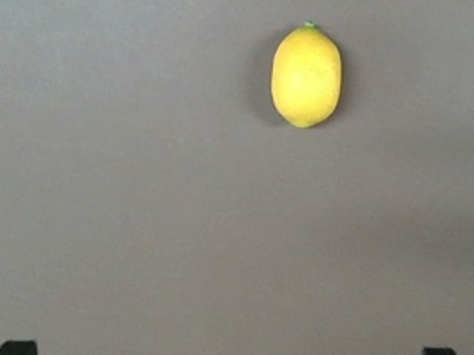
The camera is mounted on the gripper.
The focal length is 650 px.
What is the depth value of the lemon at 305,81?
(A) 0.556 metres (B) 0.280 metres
A
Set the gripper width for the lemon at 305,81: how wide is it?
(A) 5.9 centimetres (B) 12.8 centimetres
A
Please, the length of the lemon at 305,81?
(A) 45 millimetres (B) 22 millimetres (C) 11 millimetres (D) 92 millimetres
D
